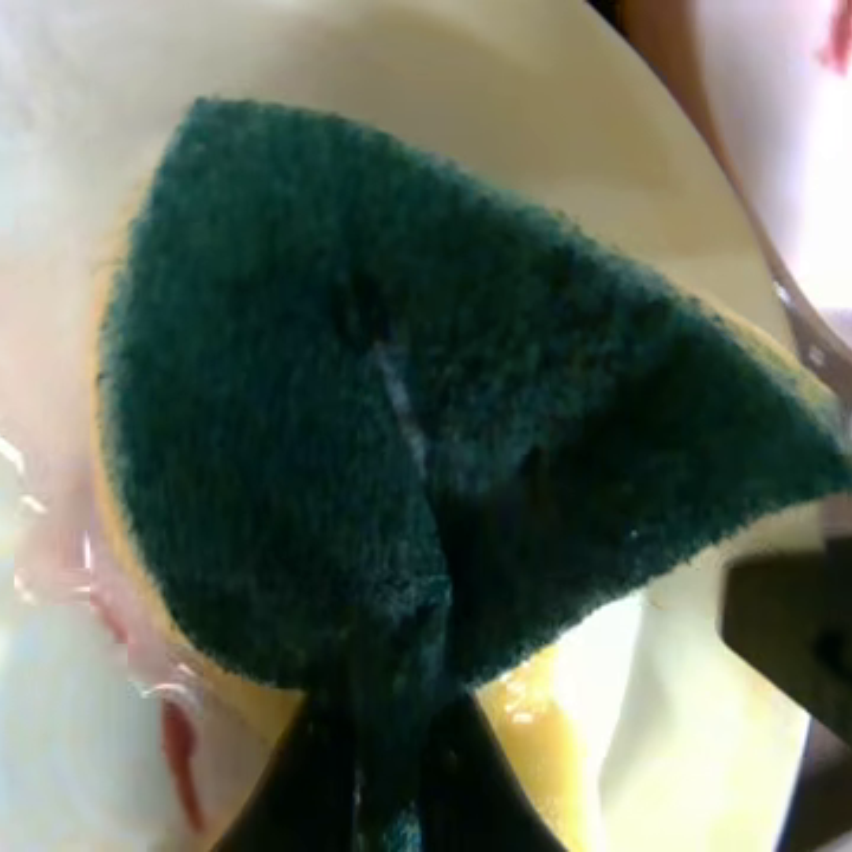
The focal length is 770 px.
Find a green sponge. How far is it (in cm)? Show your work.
Position in the image: (443, 427)
Opposite edges: (156, 174), (594, 606)
Span in the image = sqrt((594 - 156)^2 + (606 - 174)^2) = 615 px
Physical span ≈ 6.7 cm
Distance = focal length * physical span / span in the image = 770 * 6.7 / 615 = 8.4 cm
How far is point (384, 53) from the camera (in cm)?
9.2
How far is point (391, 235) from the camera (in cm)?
8.3
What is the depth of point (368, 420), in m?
0.09
